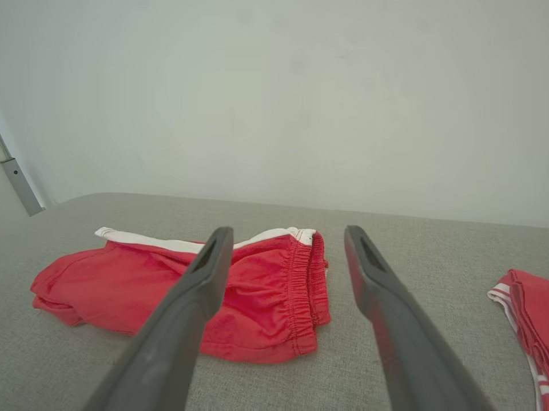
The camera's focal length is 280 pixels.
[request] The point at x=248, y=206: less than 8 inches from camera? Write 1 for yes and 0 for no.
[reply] 0
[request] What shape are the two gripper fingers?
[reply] Long and tapered, with rounded tips
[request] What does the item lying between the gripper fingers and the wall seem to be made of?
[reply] Soft fabric
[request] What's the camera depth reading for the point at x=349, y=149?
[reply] 22.3 inches
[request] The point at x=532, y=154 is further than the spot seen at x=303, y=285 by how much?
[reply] 8.2 inches
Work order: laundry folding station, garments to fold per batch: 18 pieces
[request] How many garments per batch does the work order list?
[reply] The work order lists 18 pieces per batch.
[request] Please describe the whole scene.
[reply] A crumpled red garment with white trim lies on a flat grey surface, and part of another red and white cloth item shows at the right edge. Two dark gripper fingers reach in from the bottom, and a plain pale wall fills the background.
